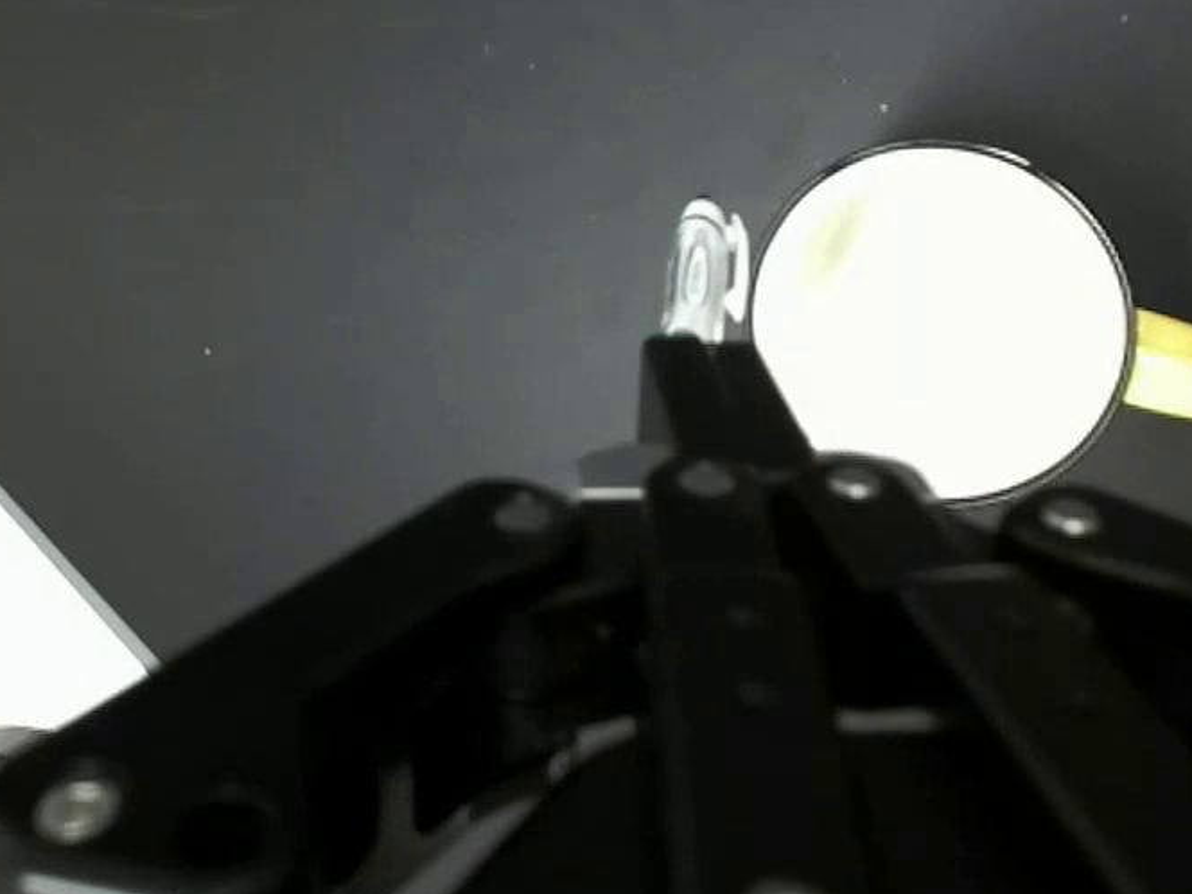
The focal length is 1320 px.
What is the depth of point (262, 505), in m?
0.542
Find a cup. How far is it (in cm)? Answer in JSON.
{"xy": [957, 340], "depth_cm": 39.2}
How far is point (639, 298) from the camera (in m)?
0.463
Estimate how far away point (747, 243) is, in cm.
44.3
